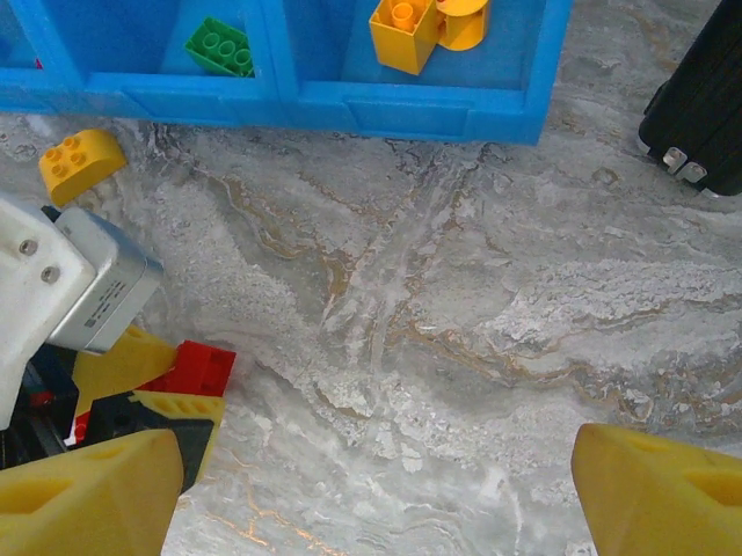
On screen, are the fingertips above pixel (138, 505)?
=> yes
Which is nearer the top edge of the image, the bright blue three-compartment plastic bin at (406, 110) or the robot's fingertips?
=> the bright blue three-compartment plastic bin at (406, 110)
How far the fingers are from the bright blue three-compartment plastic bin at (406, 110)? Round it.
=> around 21 cm
